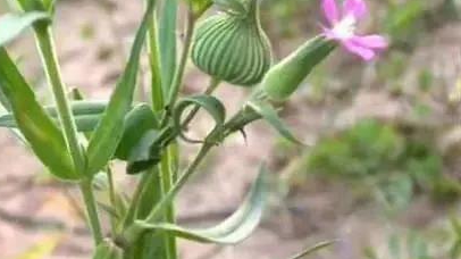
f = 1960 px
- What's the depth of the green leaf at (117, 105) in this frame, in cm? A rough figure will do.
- 40 centimetres from the camera.
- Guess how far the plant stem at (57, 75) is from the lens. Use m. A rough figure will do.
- Roughly 0.40 metres.
